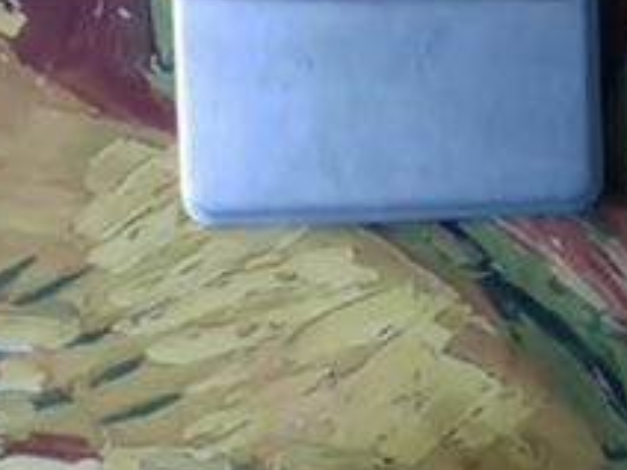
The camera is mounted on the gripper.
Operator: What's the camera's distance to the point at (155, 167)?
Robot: I'd say 33.6 cm.
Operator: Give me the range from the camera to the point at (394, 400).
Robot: It's about 32.8 cm away.
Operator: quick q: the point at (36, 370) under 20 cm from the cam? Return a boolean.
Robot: False
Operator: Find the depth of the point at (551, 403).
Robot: 32.1 cm from the camera.
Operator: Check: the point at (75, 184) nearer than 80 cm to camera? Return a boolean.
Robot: True
